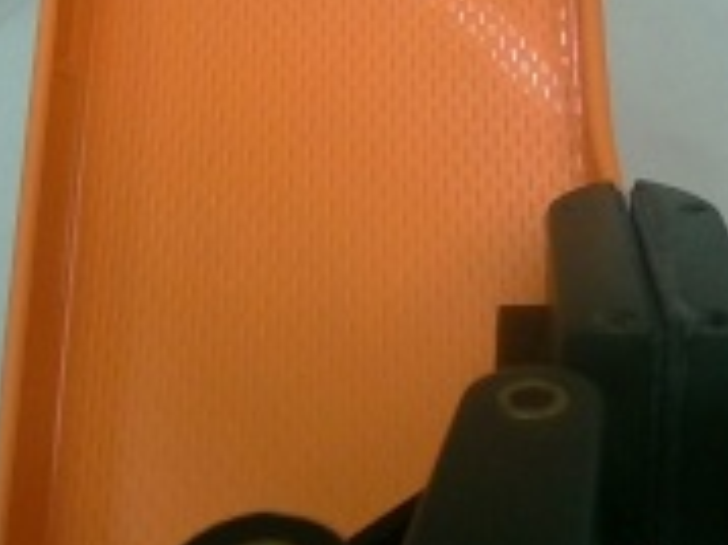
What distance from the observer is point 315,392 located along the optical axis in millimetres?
144

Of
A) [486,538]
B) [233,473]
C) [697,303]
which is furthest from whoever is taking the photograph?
[233,473]

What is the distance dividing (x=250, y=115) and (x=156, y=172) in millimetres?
19

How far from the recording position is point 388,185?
0.504 feet

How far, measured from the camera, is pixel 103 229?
0.544 ft

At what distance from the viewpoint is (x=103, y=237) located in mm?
165

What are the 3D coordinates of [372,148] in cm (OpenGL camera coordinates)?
(0.2, 2.2, -15.7)

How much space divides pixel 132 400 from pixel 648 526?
96 millimetres

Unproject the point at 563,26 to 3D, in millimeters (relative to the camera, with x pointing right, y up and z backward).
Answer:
(36, 45, -154)

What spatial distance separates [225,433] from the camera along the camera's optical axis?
0.146 metres

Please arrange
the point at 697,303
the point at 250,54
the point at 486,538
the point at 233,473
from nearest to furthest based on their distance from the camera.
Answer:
the point at 486,538, the point at 697,303, the point at 233,473, the point at 250,54

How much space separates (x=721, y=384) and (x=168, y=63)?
0.129 metres

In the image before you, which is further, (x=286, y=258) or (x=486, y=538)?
(x=286, y=258)

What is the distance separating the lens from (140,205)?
0.166m

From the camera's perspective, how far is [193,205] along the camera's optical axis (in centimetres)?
16.3

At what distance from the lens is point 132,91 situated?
0.568ft

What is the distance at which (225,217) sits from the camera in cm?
16.0

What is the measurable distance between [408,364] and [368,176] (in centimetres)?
3.5

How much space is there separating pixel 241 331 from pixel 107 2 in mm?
73

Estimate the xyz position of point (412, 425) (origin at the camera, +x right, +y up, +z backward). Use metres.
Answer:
(0.008, -0.023, -0.137)

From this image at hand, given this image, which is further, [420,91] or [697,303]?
[420,91]

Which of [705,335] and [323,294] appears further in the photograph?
[323,294]
